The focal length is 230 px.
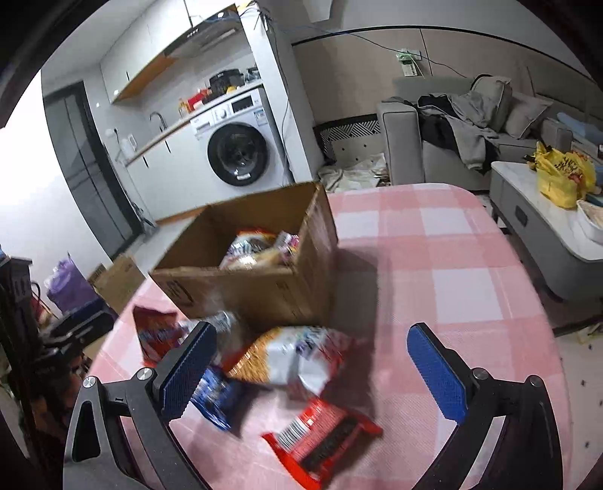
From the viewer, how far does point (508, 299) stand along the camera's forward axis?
0.212 m

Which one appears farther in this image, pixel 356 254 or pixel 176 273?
pixel 356 254

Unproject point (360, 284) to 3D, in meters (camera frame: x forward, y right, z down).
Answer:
(0.304, 0.065, 0.030)

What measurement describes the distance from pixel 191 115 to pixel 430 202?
1.973m

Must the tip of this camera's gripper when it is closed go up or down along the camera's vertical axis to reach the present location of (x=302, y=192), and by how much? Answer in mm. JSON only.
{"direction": "up", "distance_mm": 134}

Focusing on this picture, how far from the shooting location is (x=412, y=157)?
3.881ft

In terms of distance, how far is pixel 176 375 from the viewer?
64 millimetres

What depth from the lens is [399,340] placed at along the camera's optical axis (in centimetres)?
22.8

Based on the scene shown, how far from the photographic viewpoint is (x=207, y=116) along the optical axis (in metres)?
1.412

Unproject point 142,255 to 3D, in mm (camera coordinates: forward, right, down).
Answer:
(1986, -1805, -62)

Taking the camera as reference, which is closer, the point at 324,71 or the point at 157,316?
the point at 157,316

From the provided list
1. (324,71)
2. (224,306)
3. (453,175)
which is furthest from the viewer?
(324,71)

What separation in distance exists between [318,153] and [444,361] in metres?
2.080

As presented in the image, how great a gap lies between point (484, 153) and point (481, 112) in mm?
397

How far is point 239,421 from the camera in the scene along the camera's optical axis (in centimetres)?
19.5

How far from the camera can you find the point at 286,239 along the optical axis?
1.099 ft

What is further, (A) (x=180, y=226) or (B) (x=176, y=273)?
(A) (x=180, y=226)

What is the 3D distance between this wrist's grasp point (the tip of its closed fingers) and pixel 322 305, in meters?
0.113

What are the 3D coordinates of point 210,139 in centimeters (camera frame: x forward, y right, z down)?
(152.6, -80.4, -96.9)

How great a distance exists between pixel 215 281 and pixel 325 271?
0.122 meters

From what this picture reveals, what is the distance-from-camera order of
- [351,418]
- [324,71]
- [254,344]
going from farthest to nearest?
[324,71]
[254,344]
[351,418]

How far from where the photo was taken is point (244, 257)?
316 millimetres

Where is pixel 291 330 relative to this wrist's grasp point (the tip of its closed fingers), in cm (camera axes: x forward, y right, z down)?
(8.8, -2.1, 3.1)

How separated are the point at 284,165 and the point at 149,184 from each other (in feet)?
5.563

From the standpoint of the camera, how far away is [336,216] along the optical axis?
0.449 metres

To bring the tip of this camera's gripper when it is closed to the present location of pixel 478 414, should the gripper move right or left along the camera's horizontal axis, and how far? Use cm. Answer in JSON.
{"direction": "right", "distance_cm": 4.7}

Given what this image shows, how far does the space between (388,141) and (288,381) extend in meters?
1.345
